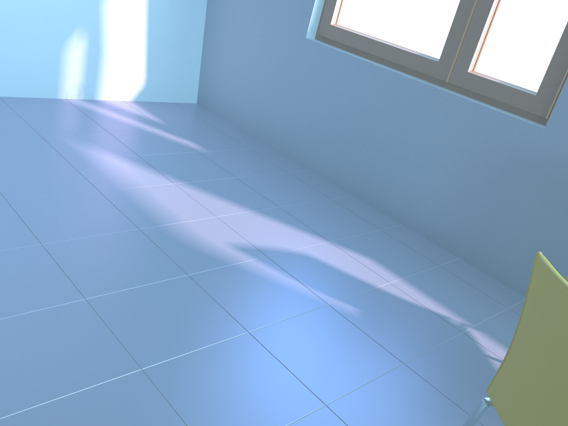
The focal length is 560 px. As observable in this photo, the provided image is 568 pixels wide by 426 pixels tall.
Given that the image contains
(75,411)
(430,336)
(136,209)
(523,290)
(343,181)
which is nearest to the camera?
(75,411)

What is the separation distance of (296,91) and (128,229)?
1.57 metres

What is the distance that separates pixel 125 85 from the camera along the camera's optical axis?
3695mm

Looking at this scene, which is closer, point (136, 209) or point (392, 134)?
point (136, 209)

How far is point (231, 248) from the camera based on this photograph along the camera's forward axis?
2.28m

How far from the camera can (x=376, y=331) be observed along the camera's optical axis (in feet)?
6.56

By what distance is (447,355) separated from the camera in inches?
77.7

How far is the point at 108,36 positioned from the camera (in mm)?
3485

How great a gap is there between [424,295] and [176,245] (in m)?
1.03

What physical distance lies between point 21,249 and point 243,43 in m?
2.24

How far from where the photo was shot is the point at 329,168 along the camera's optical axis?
3.28 meters

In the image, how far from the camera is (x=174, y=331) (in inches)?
68.0

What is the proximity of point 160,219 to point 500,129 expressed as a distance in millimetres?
1548

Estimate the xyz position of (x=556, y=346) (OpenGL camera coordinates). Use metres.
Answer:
(0.50, -0.25, -1.05)

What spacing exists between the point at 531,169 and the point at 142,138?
2.02 meters

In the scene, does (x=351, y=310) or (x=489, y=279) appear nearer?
(x=351, y=310)

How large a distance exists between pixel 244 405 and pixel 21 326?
67 cm

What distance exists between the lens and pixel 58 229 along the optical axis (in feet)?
6.85

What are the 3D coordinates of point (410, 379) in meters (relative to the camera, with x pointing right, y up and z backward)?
(0.40, -0.53, -1.81)

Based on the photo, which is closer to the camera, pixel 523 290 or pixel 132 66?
pixel 523 290

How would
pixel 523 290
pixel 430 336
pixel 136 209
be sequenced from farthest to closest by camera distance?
1. pixel 523 290
2. pixel 136 209
3. pixel 430 336

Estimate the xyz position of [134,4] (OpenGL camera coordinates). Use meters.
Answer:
(-0.95, 1.32, -3.53)

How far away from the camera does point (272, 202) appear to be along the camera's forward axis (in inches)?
111
